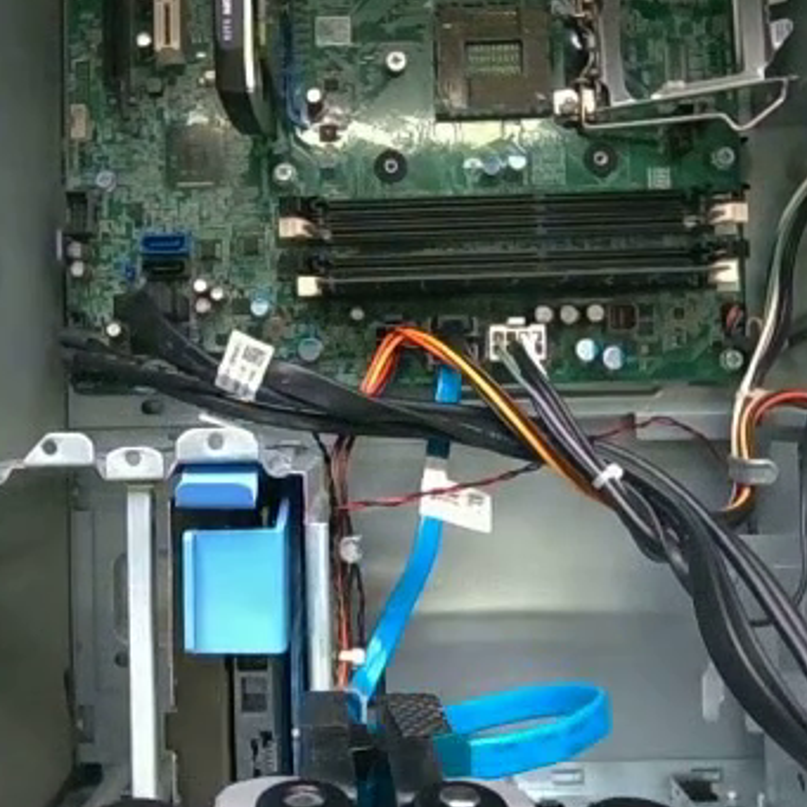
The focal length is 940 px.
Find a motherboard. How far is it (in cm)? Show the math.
Pixel: (401, 50)
Opposite edges: (65, 91), (730, 91)
Size in the image = 730 - 65 = 665 px
True size ≈ 23.4 cm
Depth = focal length × true size / size in the image = 940 × 23.4 / 665 = 33.1 cm
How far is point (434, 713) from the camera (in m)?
0.156
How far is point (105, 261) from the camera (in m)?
0.344
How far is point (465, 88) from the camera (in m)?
0.339
